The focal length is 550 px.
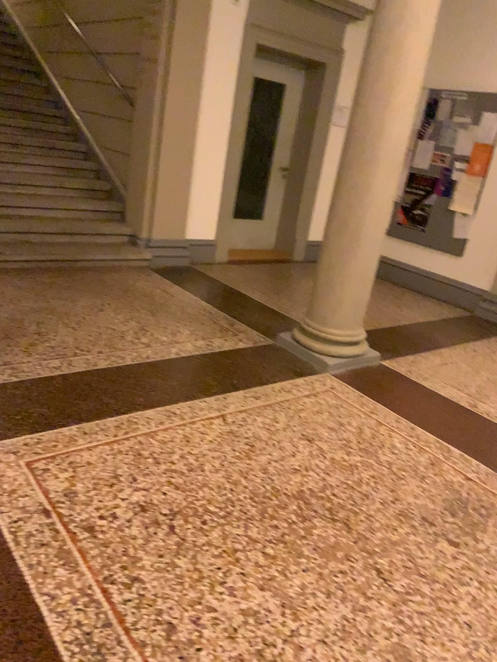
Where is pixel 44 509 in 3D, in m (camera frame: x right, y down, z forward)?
(-0.72, 0.66, 1.96)

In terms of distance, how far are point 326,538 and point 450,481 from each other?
84 centimetres

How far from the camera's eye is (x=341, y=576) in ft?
6.23

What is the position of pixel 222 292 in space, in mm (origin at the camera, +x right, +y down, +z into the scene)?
(-220, -278, 4859)

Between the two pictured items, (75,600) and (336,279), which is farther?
(336,279)

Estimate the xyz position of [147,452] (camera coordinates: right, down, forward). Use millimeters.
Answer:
(-434, 559, 2395)

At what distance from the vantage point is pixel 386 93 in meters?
3.20

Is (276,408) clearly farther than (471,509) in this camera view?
Yes

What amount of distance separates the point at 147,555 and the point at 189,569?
15 centimetres

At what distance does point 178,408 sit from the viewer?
281 cm

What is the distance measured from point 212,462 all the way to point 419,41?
257 centimetres

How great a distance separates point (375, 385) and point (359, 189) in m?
1.23

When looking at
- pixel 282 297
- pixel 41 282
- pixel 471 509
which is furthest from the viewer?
pixel 282 297

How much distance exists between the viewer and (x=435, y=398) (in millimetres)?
3484

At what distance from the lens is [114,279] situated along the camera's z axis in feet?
15.5

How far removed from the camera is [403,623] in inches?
69.2

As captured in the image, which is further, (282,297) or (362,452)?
(282,297)

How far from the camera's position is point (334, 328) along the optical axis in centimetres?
369

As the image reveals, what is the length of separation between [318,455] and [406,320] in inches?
105

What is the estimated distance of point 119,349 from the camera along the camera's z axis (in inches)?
133

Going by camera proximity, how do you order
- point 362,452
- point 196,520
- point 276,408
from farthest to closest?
point 276,408
point 362,452
point 196,520

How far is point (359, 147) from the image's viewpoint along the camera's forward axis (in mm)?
3322

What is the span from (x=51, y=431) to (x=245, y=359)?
143 cm
